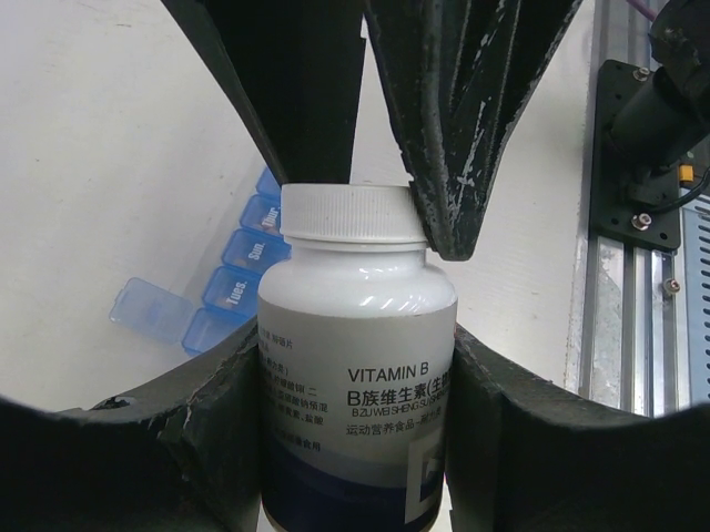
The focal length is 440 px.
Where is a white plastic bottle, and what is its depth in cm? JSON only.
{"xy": [358, 315], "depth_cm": 8.8}
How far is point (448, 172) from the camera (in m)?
0.085
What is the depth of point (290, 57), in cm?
9.8
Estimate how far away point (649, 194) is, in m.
0.345
